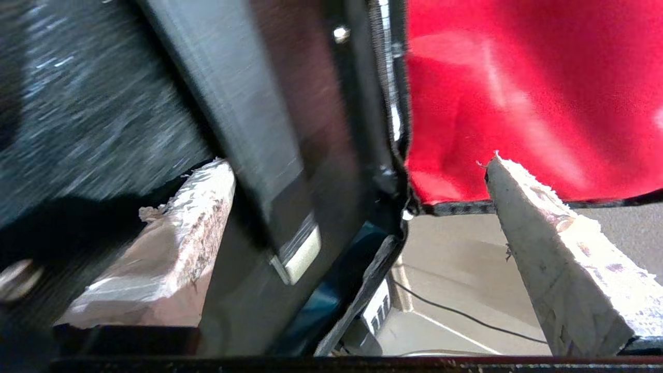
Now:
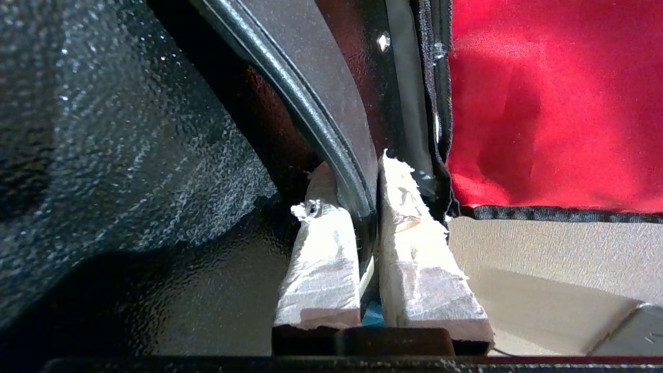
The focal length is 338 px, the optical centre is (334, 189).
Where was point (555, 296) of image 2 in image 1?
hidden
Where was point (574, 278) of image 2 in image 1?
hidden
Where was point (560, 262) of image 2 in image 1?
hidden
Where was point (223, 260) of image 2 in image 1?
hidden
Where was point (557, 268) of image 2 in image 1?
hidden
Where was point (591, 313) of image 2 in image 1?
hidden
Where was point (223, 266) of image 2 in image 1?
hidden
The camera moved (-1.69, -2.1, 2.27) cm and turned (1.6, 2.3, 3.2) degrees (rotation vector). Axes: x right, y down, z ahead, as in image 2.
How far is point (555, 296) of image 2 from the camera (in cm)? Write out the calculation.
Same point in image 1: hidden, so can't triangulate
Depth by eye ≈ 39.1 cm
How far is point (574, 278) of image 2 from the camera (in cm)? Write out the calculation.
Same point in image 1: hidden, so can't triangulate
Depth by eye ≈ 35.0 cm
